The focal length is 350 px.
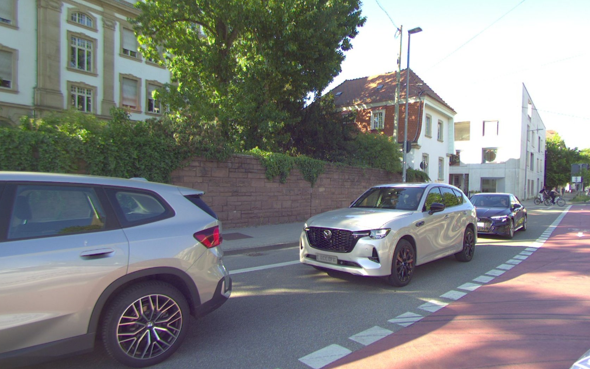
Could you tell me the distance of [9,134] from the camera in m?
8.09

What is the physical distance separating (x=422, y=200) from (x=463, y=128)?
1728 inches

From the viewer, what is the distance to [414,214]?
585cm

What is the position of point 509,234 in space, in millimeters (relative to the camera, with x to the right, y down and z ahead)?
(6799, 1532, 10847)

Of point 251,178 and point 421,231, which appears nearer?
point 421,231

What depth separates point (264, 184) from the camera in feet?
41.3

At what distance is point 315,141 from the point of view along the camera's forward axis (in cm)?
1795

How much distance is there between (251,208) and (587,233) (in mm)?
11522

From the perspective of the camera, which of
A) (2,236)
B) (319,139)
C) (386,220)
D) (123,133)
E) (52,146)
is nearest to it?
(2,236)

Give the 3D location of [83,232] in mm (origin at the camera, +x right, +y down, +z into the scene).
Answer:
(-1681, 367, 2827)

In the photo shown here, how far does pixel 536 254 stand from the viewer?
7.90 meters

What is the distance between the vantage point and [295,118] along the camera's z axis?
1530 centimetres

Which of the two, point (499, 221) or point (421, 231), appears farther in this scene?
point (499, 221)

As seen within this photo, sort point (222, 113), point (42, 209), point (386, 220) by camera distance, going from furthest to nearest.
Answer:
point (222, 113) > point (386, 220) > point (42, 209)

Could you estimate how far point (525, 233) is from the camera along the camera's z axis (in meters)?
11.6

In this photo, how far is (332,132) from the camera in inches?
760

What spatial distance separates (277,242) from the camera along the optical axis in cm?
941

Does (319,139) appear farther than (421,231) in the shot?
Yes

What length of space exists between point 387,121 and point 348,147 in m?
10.9

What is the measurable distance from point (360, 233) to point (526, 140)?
46.2m

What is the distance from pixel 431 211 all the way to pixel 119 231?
5.15m

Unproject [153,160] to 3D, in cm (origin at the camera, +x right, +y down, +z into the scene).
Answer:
(-384, -62, 958)

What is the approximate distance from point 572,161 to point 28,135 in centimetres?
7987
